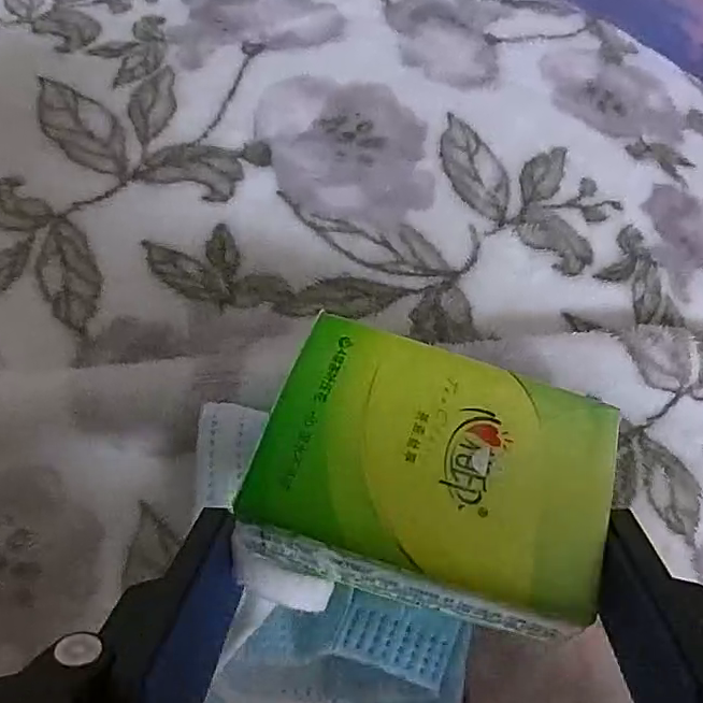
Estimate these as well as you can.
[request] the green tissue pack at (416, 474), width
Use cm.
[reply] 6.0
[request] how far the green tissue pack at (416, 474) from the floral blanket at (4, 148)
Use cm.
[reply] 19.1
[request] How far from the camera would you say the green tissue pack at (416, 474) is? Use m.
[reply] 0.108
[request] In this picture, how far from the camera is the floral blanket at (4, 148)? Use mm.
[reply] 193
